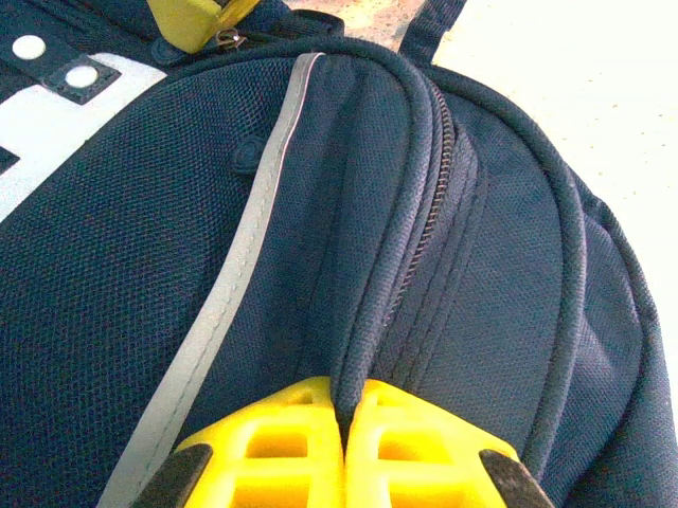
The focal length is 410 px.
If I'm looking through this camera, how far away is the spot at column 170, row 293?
around 0.113 meters
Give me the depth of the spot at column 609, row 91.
around 0.260 meters
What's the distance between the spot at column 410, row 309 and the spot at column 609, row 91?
around 0.253 meters
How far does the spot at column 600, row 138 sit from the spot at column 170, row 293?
around 0.261 meters
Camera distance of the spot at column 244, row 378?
around 0.106 meters
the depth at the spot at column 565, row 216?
around 0.114 meters
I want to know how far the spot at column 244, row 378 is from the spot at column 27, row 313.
around 0.066 meters
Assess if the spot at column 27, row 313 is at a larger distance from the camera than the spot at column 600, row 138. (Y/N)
N
